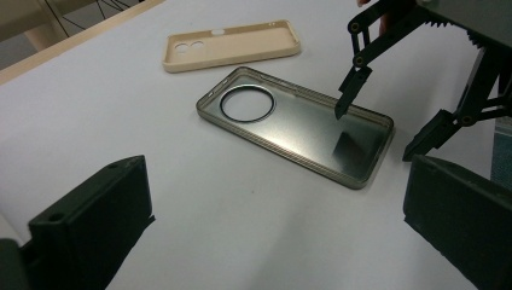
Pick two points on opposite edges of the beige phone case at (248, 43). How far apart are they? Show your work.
True size ≈ 17.1 cm
Edge pixels: (164, 55), (297, 37)
Apparent size = √((297 - 164)² + (55 - 37)²) = 134 px
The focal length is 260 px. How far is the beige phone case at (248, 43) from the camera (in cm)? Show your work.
Depth = focal length × true size / apparent size = 260 × 17.1 / 134 = 33.2 cm
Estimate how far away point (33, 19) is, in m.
1.308
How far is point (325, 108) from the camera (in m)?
0.256
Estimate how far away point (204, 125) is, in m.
0.253
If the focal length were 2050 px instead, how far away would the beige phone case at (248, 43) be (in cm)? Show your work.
Depth = focal length × true size / apparent size = 2050 × 17.1 / 134 = 261.6 cm
